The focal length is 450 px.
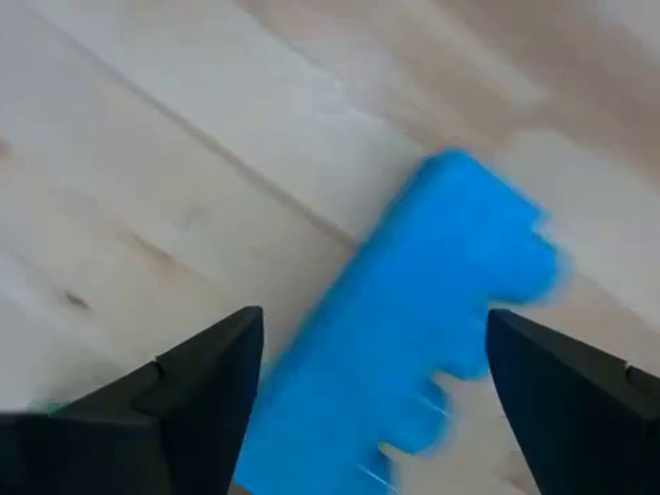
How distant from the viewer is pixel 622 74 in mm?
169

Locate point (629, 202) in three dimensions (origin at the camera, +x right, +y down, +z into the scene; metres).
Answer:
(0.117, -0.018, 0.173)

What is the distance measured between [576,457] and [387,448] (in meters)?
0.115

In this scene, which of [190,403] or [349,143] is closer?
[190,403]

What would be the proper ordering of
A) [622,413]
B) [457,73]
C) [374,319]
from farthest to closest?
1. [457,73]
2. [374,319]
3. [622,413]

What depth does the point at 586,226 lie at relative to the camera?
17.3cm

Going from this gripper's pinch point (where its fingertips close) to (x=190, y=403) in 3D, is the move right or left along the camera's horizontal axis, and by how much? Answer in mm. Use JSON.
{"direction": "left", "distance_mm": 32}

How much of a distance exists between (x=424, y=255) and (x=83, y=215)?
0.401 ft

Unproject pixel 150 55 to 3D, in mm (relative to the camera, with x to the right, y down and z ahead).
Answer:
(-64, -68, 159)

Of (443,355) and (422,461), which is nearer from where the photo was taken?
(443,355)

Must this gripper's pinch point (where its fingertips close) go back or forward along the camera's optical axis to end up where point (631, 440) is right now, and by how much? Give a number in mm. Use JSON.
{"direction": "back", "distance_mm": 48}

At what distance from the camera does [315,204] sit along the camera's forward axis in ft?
0.548

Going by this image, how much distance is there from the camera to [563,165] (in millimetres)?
171

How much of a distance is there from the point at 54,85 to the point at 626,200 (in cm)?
21.8

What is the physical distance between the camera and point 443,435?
163 millimetres

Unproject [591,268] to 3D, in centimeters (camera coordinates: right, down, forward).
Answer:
(10.4, 0.8, 17.5)

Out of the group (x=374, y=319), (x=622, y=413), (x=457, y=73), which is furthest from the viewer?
(x=457, y=73)

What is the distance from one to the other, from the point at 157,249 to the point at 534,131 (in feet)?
0.486

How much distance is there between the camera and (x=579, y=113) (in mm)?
169

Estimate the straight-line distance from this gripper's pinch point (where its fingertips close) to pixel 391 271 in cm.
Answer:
3.7

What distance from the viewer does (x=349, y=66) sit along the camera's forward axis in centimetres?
16.3

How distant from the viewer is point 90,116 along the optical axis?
160 mm

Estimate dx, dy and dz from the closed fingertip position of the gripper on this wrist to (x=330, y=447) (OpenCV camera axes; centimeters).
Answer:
(-1.1, 4.8, 4.2)

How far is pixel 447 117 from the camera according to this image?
0.547 ft

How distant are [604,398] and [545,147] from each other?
0.127m

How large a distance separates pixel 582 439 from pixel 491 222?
0.082 meters
